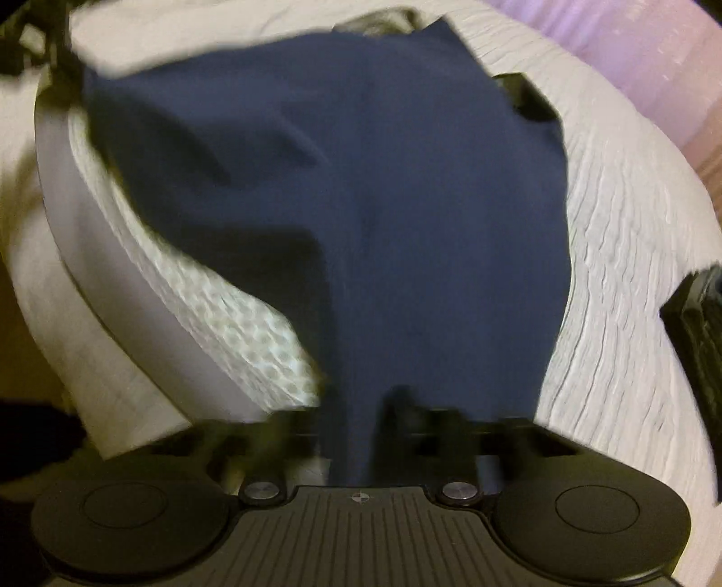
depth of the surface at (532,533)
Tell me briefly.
In this image, the depth of the surface at (532,533) is roughly 4.3 centimetres.
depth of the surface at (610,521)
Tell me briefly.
In this image, the depth of the surface at (610,521) is roughly 4.0 centimetres.
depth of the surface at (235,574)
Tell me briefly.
In this image, the depth of the surface at (235,574) is roughly 3.8 centimetres.
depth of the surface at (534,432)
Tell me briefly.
In this image, the depth of the surface at (534,432) is roughly 7.5 centimetres.
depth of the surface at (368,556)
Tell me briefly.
In this image, the depth of the surface at (368,556) is roughly 4.3 centimetres.
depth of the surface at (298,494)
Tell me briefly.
In this image, the depth of the surface at (298,494) is roughly 5.8 centimetres.
